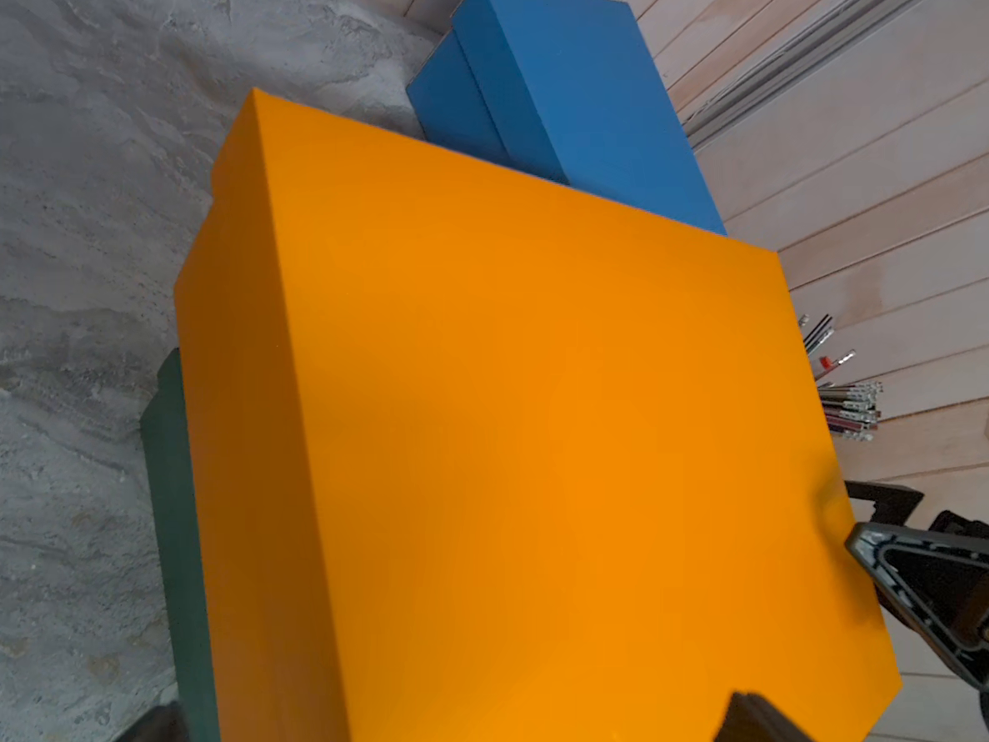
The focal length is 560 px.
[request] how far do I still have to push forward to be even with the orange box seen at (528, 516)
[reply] 3.7 inches.
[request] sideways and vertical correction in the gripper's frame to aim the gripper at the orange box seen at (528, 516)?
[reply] Right: 0.9 inches; down: 1.2 inches.
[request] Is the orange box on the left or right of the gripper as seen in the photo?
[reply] Right.
